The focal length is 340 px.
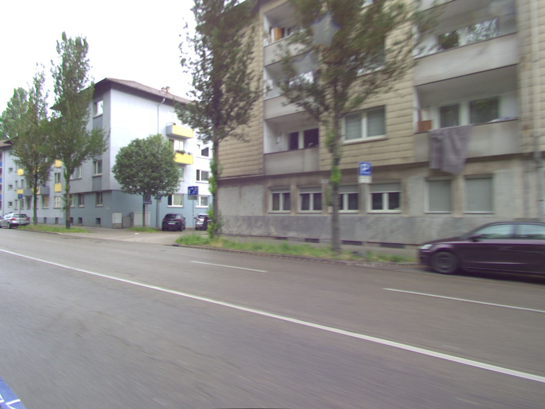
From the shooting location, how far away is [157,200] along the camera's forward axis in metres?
32.6

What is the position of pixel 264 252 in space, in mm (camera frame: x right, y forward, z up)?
(-283, 12108, -1669)

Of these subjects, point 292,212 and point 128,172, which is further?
point 128,172

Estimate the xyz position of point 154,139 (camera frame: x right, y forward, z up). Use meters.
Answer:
(-9.45, 26.63, 5.01)

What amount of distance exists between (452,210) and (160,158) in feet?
67.8

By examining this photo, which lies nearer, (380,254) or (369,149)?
(380,254)

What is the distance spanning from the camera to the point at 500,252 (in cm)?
843

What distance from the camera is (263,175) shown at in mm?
18754

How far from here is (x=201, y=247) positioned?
13.8m

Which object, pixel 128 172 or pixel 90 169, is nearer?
pixel 128 172

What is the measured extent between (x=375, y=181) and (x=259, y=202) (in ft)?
21.1

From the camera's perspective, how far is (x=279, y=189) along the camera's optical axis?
18359 millimetres

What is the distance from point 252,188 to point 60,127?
1662 cm

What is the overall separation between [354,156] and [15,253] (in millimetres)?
13305

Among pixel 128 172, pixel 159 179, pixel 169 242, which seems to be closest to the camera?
pixel 169 242

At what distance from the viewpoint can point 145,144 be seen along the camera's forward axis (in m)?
26.3

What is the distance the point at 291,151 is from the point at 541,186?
9944 millimetres

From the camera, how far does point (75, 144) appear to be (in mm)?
24784

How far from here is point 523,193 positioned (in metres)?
12.0

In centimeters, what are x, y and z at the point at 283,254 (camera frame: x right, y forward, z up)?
(36, 1166, -167)

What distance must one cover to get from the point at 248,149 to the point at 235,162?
121cm

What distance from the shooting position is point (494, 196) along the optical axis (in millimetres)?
12636

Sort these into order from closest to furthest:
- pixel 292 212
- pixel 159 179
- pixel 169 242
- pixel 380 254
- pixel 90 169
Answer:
pixel 380 254 → pixel 169 242 → pixel 292 212 → pixel 159 179 → pixel 90 169
